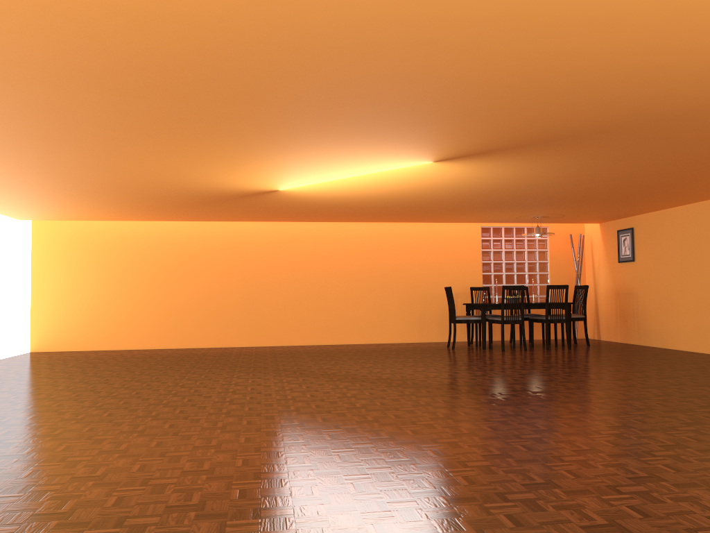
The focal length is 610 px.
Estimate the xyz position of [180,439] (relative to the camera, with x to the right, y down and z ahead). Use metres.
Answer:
(-0.86, 0.86, 3.05)

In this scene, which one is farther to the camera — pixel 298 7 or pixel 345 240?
pixel 345 240

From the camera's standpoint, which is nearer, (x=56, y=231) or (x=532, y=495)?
(x=532, y=495)

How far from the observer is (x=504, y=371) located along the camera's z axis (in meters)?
5.54

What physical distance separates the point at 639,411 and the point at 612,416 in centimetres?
25

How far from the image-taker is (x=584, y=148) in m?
4.34

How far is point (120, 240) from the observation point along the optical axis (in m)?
8.45

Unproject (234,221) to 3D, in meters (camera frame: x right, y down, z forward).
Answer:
(-1.62, -0.61, 8.21)

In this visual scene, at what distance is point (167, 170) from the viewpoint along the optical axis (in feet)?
16.1

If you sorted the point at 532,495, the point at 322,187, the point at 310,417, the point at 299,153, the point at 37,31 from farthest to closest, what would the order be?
the point at 322,187
the point at 299,153
the point at 310,417
the point at 37,31
the point at 532,495

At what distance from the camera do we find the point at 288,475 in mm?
2419

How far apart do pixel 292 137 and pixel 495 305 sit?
4.60 meters

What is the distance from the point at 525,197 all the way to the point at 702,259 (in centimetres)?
227

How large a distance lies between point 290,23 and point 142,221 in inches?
267

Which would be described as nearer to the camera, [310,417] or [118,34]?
[118,34]

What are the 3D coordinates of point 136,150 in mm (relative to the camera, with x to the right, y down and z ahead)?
(-1501, -795, 4234)

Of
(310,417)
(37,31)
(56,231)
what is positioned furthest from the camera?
(56,231)

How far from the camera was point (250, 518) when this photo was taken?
1948 mm

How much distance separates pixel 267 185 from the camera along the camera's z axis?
5623 mm

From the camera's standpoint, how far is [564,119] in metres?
3.59

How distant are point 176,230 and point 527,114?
20.2ft

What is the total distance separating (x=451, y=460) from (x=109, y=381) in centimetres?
362

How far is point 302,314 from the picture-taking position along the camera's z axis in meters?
8.77
